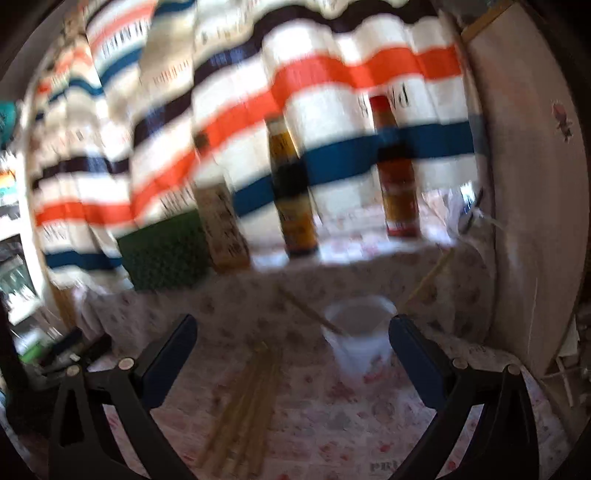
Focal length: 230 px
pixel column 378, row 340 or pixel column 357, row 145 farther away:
pixel column 357, row 145
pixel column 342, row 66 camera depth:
27.2 cm
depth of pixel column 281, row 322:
37.6 cm
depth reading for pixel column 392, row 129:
30.5 cm
